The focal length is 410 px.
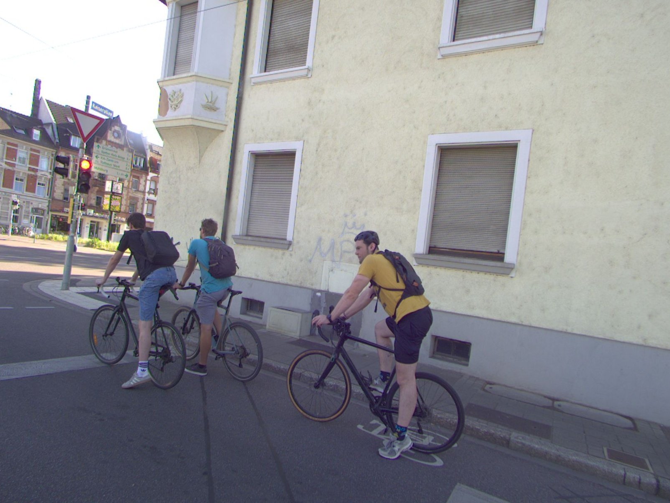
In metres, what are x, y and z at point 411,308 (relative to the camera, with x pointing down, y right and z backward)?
(0.47, 0.65, -3.54)

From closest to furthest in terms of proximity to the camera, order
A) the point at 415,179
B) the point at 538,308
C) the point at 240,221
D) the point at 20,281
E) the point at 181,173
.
the point at 538,308, the point at 415,179, the point at 240,221, the point at 181,173, the point at 20,281

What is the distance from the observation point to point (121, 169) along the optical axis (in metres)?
10.7

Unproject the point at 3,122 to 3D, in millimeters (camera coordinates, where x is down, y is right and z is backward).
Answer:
(-15311, -41071, -49676)

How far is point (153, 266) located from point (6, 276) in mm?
9955

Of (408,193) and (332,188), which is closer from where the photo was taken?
(408,193)

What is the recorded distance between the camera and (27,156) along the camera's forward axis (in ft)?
165

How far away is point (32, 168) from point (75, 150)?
602 centimetres

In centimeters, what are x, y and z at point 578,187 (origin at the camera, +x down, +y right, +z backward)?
(-84, 336, -590)

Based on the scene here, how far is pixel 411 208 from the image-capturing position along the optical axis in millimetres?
7007

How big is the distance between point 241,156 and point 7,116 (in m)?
59.9

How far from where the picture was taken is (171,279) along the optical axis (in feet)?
14.3

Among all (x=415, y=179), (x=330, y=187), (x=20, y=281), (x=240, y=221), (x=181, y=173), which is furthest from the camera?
(x=20, y=281)

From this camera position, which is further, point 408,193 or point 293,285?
point 293,285

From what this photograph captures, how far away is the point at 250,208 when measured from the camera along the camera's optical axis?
351 inches

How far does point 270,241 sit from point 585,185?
5.32 m

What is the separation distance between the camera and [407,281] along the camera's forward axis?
3597 mm

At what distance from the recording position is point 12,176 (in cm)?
4910

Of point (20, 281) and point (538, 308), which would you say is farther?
point (20, 281)

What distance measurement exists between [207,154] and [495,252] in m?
6.48

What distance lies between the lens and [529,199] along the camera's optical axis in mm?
6175

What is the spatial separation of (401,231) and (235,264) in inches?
124

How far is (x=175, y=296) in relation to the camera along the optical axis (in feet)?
14.5
